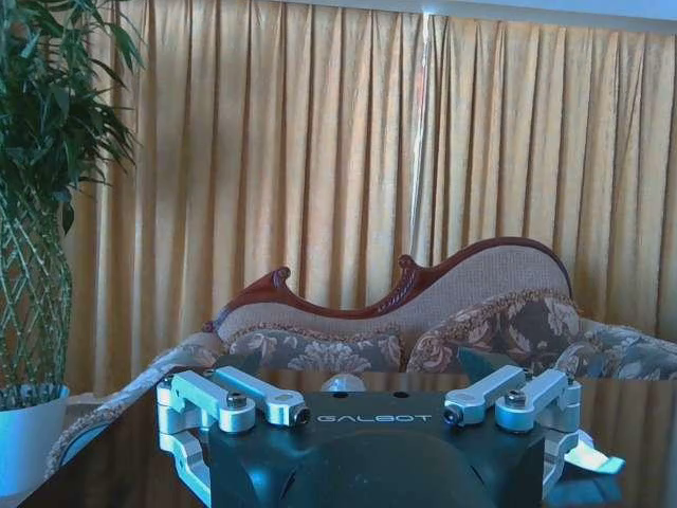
(1) If I'm looking through this camera, how far away is the surface at column 614, row 31?
Solution: 2.5 metres
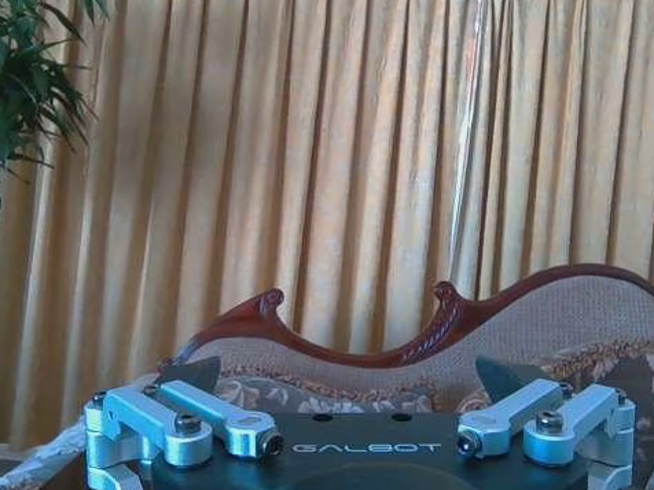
(2) If I'm looking through this camera, how far away is the surface at column 121, row 87?
Solution: 2.3 metres
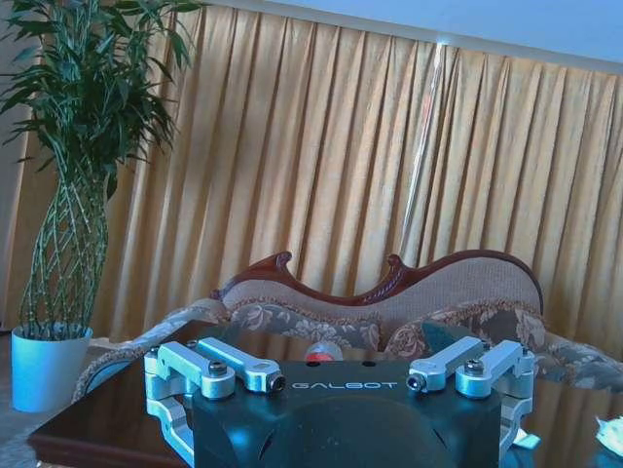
(3) If I'm looking through this camera, how far away is the surface at column 34, row 352?
Solution: 1.7 metres
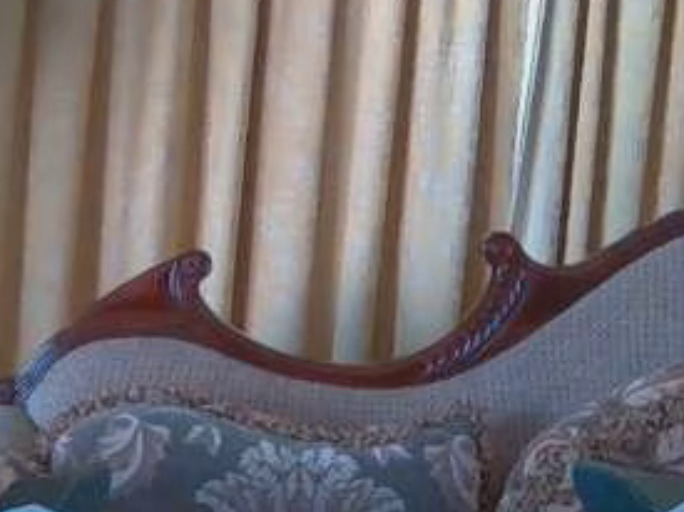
(4) If I'm looking through this camera, how far away is the surface at column 476, row 38?
Solution: 2.3 metres
